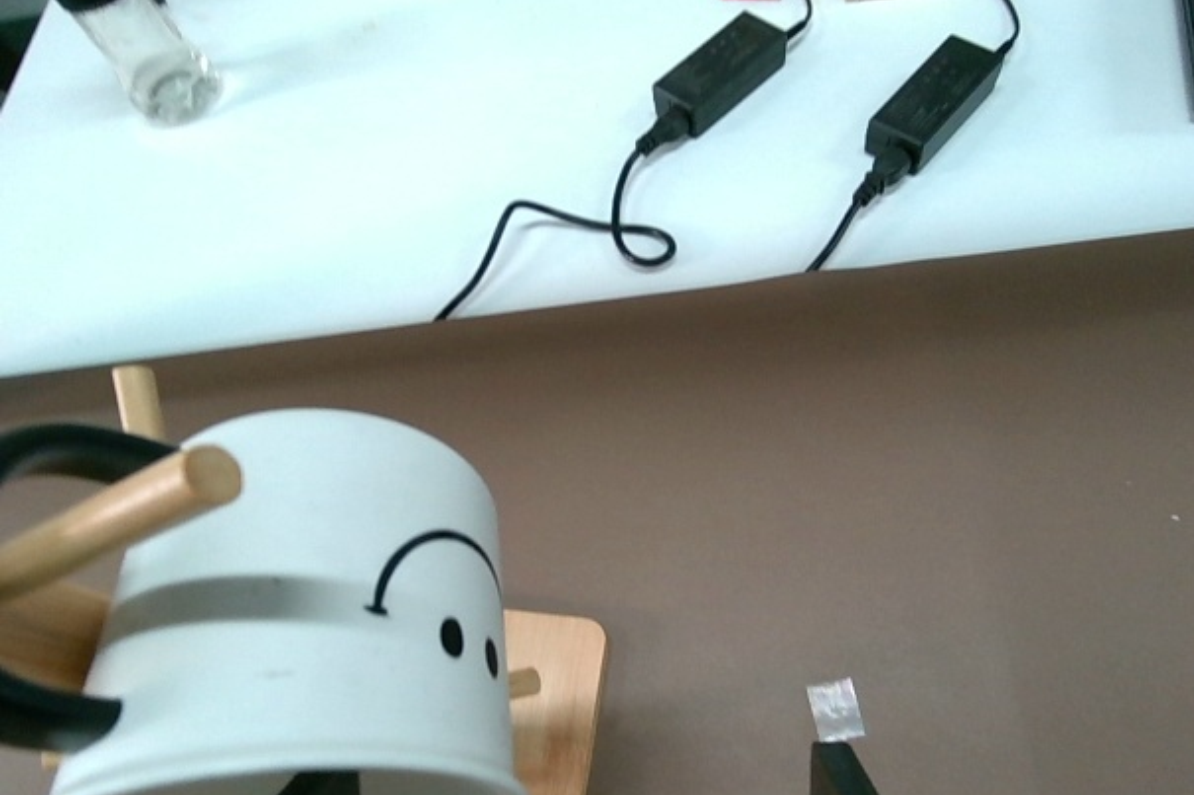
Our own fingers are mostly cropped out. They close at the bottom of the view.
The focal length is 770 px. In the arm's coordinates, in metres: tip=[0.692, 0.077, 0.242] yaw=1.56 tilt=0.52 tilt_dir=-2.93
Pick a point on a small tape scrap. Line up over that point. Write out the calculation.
Small tape scrap: pixel (835, 707)
Going straight down, the gripper lands at: (685, 790)
Gap right in the picture ≈ 0.081 m
Gap up in the picture ≈ 0.039 m
Picture right, in the arm's axes = (cos(yaw), sin(yaw)) = (cos(1.56), sin(1.56)) = (0.011, 1.000)
Picture up, in the arm's axes = (-sin(yaw), cos(yaw)) = (-1.000, 0.011)
Move = gap right × picture right + gap up × picture up = 0.081 × (0.011, 1.000) + 0.039 × (-1.000, 0.011) = (-0.038, 0.081) m
Target = tip + move = (0.692, 0.077) + (-0.038, 0.081) = (0.654, 0.158) m
Distance to move = √((-0.038)² + 0.081²) = 0.089 m
Already lined up (within 0.02 m)? 0.089 ≥ 0.02, so no
